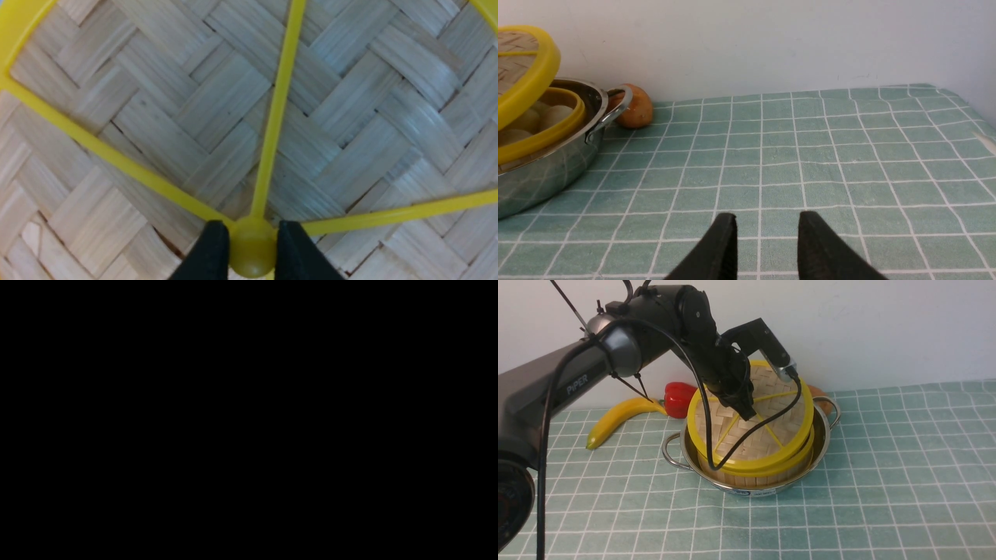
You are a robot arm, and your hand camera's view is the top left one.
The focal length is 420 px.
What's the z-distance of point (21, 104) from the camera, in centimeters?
13.0 centimeters
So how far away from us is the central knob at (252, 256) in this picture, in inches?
4.3 inches
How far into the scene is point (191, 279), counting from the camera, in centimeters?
8.4 centimeters
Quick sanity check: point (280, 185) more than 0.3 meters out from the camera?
nope
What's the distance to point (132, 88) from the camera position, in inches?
5.0 inches
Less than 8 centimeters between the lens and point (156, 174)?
nope
